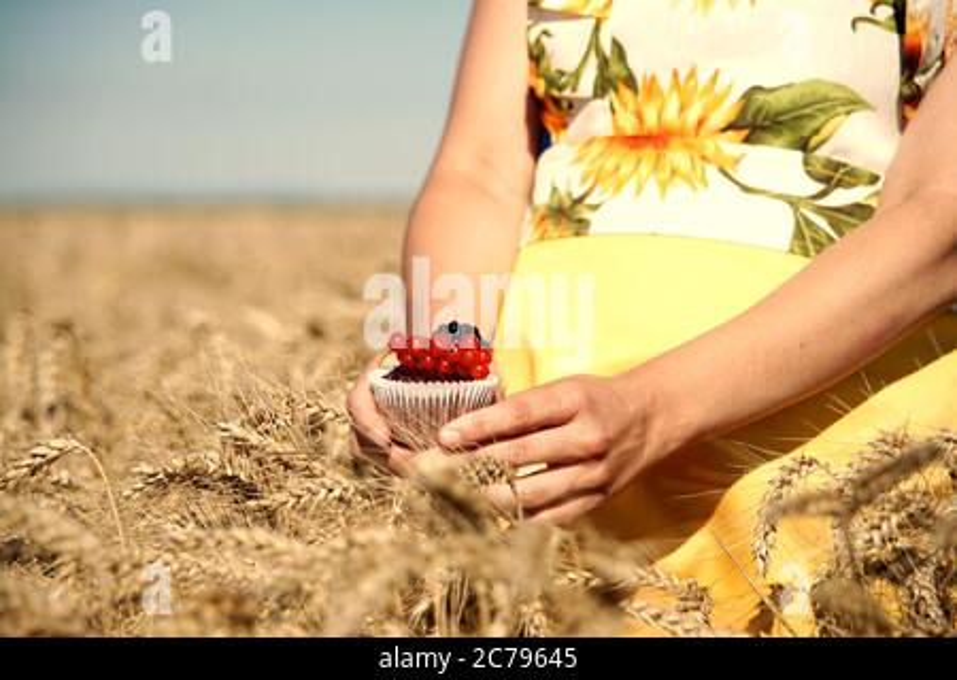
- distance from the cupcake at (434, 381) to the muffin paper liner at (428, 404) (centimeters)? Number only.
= 2
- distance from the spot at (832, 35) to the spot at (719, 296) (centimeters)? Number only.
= 19
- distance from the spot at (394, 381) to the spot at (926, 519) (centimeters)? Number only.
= 31
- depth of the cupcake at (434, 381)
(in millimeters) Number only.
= 1189
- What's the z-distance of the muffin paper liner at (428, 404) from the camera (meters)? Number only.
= 1.17
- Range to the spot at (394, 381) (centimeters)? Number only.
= 120
